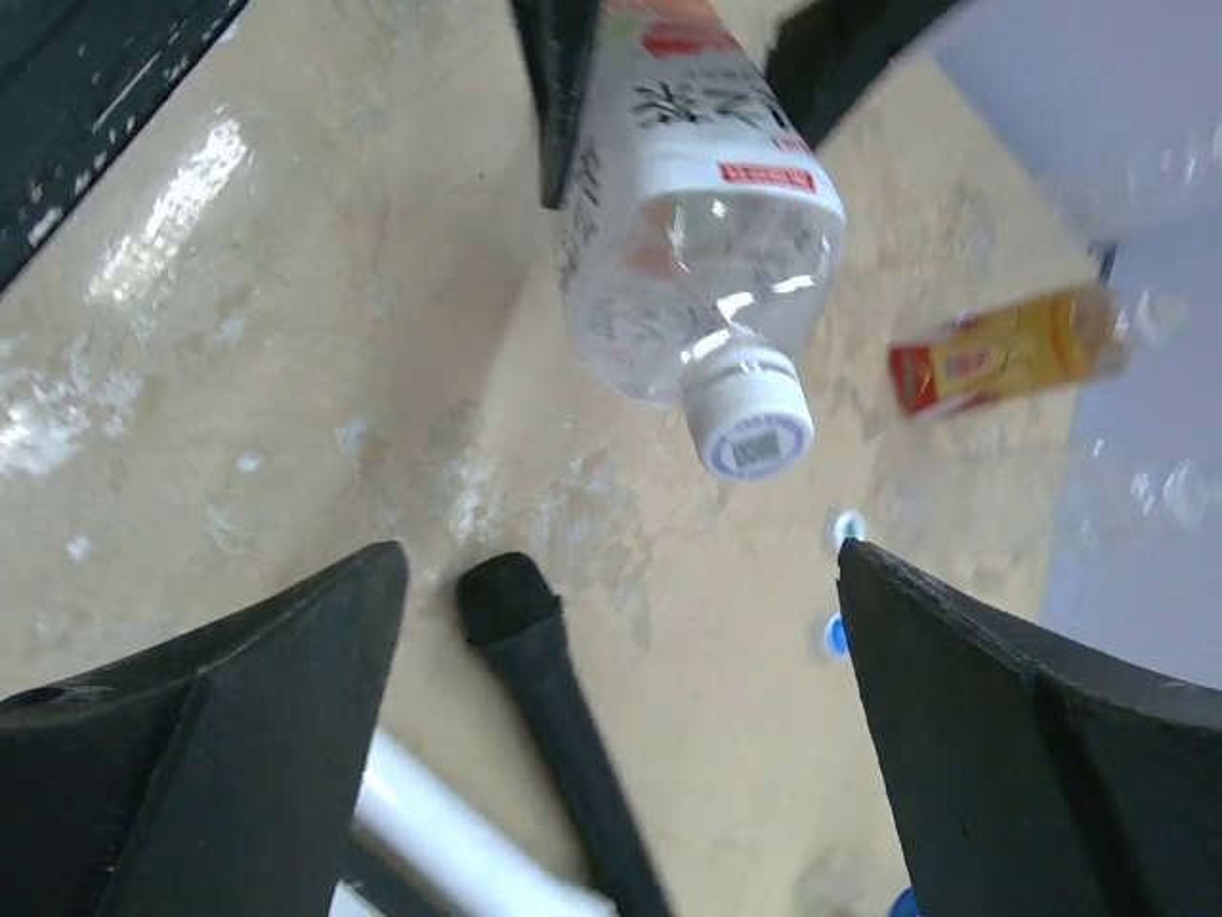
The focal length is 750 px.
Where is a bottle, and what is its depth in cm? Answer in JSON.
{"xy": [701, 214], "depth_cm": 19.4}
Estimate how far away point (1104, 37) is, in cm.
64.4
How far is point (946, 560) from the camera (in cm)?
58.1
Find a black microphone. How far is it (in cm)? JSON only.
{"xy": [506, 602], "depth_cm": 34.1}
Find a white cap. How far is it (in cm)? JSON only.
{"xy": [745, 400], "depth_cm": 18.1}
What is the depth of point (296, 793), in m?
0.101
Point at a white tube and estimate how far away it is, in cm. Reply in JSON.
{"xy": [413, 812], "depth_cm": 31.9}
